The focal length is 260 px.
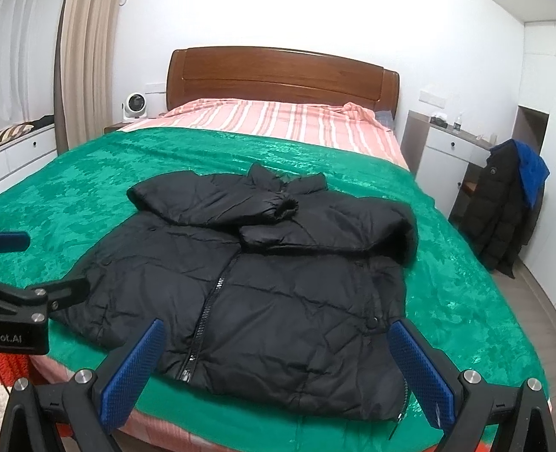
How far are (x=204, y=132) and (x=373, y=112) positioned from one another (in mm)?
1290

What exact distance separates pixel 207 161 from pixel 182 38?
1841 mm

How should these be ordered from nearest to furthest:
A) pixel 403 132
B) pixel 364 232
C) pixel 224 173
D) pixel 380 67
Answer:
1. pixel 364 232
2. pixel 224 173
3. pixel 380 67
4. pixel 403 132

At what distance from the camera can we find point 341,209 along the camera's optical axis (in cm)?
53.9

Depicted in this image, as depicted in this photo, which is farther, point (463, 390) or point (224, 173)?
point (224, 173)

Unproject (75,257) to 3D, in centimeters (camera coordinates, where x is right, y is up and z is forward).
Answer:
(-40.8, -5.6, 41.0)

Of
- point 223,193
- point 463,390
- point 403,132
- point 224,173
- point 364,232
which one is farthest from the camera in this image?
point 403,132

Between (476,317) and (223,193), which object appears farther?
(223,193)

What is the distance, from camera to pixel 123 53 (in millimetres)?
1871

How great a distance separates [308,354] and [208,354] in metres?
0.116

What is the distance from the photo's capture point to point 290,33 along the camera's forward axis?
1729 mm

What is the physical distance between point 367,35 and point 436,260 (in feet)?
6.708

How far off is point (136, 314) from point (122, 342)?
0.043 m

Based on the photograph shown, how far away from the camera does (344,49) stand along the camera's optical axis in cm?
174.5

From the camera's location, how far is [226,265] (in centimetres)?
39.0

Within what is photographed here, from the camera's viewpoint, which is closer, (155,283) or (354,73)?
(155,283)

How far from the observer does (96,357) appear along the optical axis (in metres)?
0.268

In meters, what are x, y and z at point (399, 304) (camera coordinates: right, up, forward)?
(0.179, -0.113, 0.343)

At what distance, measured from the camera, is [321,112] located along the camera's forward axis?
70.47 inches

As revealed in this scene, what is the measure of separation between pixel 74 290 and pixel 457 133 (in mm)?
2328

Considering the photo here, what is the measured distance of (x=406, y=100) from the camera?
74.45 inches

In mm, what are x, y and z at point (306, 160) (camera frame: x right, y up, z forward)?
(119, 278, 1083)

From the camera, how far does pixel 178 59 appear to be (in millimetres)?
1846
